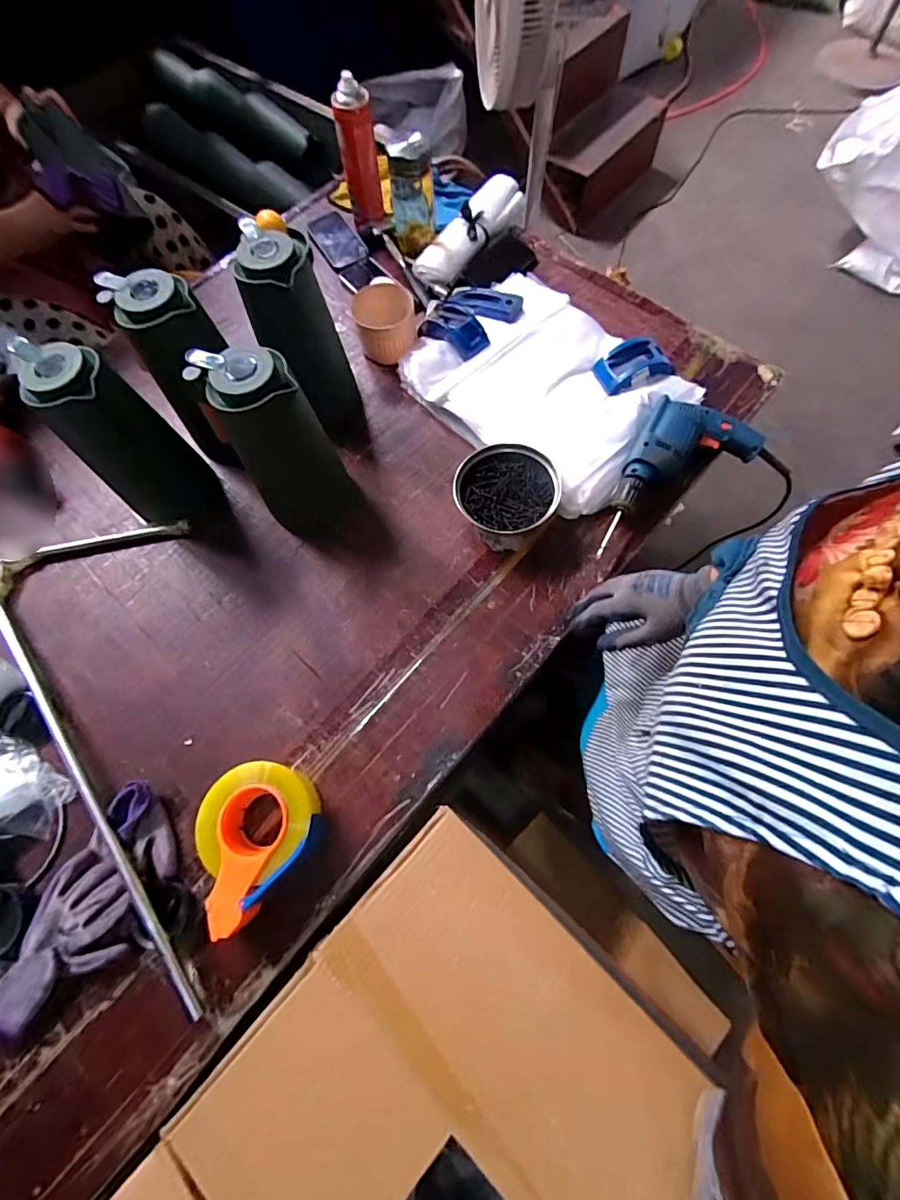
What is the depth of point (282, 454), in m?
0.596
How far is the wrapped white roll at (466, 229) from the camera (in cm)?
96.6
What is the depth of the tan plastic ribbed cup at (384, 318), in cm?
85.8
